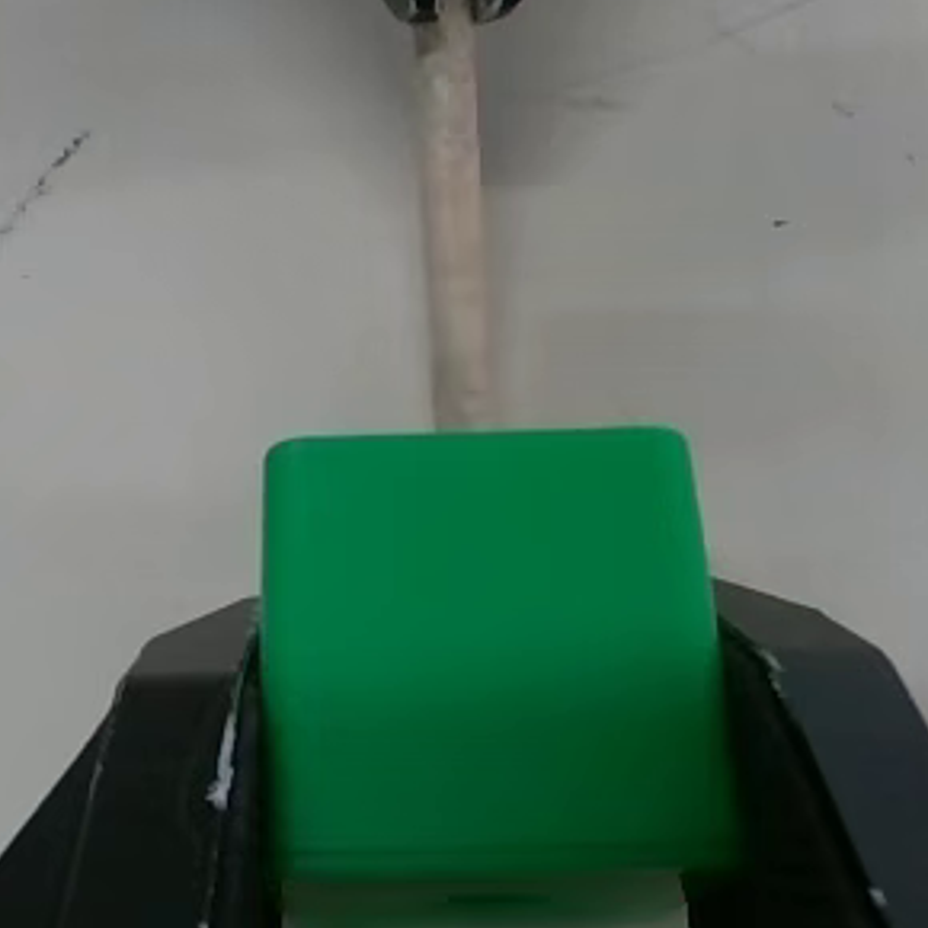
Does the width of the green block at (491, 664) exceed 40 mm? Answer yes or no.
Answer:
no
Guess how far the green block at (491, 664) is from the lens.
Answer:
approximately 75 mm
